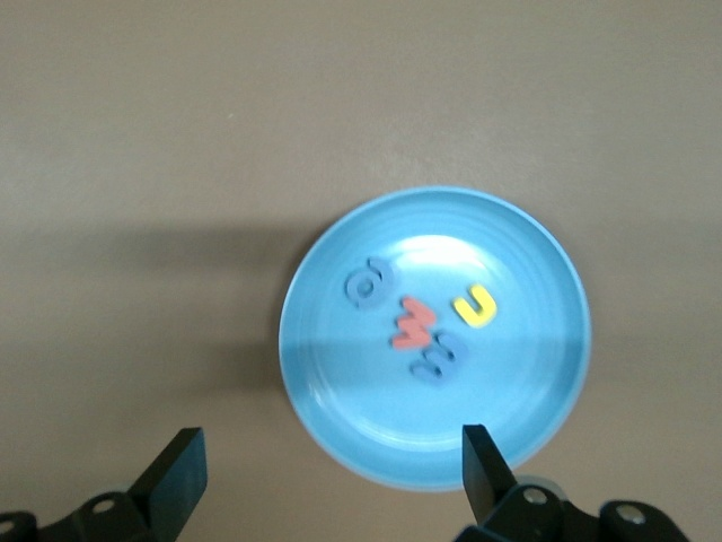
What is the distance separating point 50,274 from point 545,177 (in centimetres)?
33.3

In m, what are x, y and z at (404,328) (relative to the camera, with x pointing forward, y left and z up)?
(0.286, -0.027, -0.036)

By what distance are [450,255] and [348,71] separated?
134 millimetres

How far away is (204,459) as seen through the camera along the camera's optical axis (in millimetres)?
149

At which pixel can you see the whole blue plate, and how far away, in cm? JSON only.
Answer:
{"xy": [337, 372], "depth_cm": 29.3}

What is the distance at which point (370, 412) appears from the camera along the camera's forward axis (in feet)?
0.978

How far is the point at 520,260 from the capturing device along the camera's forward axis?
283 mm

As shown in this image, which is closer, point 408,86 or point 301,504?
point 408,86

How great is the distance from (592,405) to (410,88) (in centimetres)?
25.1

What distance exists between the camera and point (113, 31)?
0.267 m

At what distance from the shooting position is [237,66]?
0.272 meters

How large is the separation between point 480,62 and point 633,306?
19.3 cm

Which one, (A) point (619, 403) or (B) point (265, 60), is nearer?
(B) point (265, 60)

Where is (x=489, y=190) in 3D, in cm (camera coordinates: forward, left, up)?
(28.5, -8.2, 5.4)

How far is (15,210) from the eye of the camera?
0.920ft

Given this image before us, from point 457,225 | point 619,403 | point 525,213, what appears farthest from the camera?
point 619,403

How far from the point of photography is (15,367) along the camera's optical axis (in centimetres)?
29.5

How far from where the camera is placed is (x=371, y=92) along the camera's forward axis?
0.275 metres
